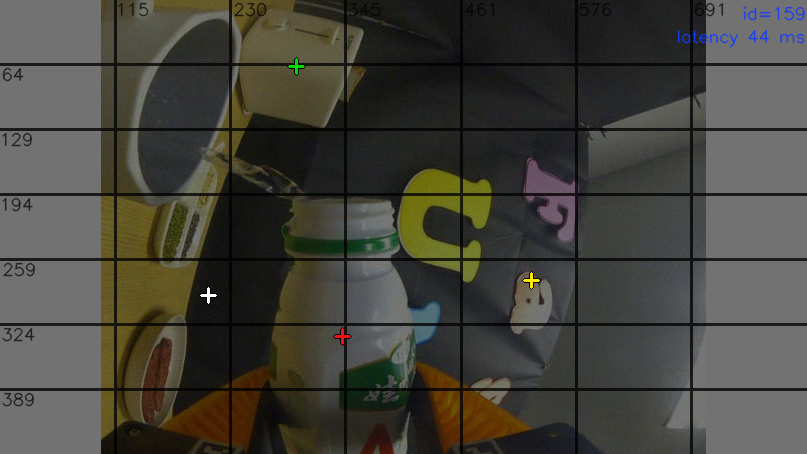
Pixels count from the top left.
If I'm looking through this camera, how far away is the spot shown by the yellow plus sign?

1095 mm

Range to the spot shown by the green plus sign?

365 mm

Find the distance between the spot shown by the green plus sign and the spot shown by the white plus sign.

589 mm

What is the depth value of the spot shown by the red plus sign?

93 mm

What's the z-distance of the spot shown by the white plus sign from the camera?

619 mm

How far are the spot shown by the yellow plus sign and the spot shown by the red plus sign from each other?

1130 mm

